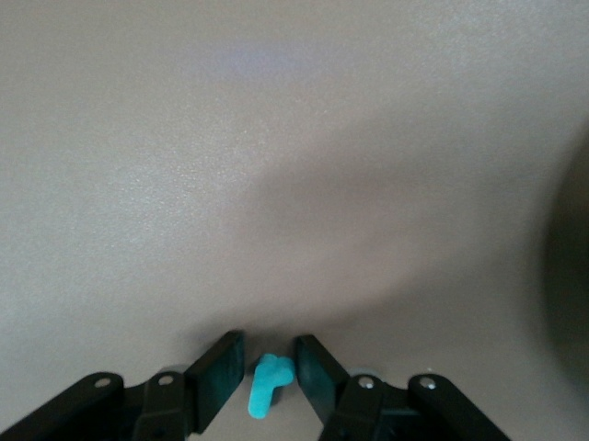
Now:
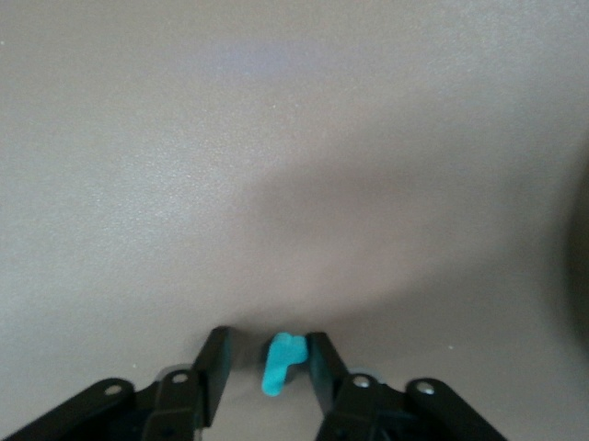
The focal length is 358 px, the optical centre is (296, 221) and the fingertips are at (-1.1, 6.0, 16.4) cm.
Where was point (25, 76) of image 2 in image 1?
out of view
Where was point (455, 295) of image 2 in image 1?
[441, 297]
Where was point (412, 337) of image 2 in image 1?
[401, 342]
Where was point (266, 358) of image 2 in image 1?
[252, 380]
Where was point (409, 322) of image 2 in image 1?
[397, 326]
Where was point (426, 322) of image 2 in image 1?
[414, 325]
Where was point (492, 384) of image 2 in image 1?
[476, 387]
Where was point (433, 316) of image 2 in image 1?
[420, 319]
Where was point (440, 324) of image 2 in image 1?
[427, 327]
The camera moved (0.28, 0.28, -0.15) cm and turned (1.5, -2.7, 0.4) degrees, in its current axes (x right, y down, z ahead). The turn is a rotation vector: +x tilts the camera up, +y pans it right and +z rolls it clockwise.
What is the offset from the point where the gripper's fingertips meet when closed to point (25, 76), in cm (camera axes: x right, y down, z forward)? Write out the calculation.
Same point in image 1: out of view, so can't triangulate
Depth by eye ≈ 15.0 cm
Right of the camera ≈ -11.5 cm
Down from the camera ≈ -6.2 cm
Offset = (right, down, depth) − fingertips = (-11.5, -6.2, 15.0) − (-1.1, 6.0, 16.4) = (-10.4, -12.2, -1.4) cm
Would closing now pinch that exact spot? no
